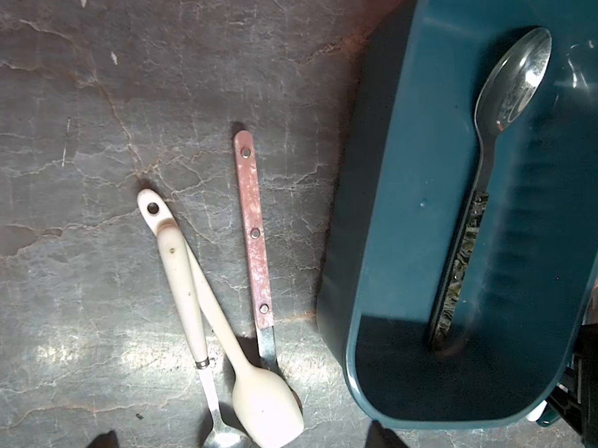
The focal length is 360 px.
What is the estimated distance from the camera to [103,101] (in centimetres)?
18.6

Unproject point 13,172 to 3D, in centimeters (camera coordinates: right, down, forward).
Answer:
(-15.2, -2.6, 17.2)

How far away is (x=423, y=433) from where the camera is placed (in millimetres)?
311

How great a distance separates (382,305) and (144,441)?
0.611ft

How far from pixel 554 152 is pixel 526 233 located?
0.055 meters

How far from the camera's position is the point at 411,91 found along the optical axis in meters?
0.256

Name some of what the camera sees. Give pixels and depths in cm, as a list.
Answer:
- cream spoon (265, 408): 21.8 cm
- pink-handled spoon (252, 227): 21.7 cm

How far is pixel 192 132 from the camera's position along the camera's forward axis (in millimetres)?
207

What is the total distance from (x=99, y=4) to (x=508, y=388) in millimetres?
340

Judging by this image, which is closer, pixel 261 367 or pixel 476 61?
pixel 261 367

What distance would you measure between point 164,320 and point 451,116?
0.760ft

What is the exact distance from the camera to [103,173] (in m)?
0.190

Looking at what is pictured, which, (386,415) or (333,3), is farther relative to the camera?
(333,3)

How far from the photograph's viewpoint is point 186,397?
22.5 centimetres

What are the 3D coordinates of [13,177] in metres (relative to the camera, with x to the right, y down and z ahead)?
(-0.153, -0.024, 0.172)

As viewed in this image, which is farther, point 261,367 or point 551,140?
point 551,140

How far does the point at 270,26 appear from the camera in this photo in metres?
0.217

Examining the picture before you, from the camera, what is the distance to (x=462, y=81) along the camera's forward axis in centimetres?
27.0
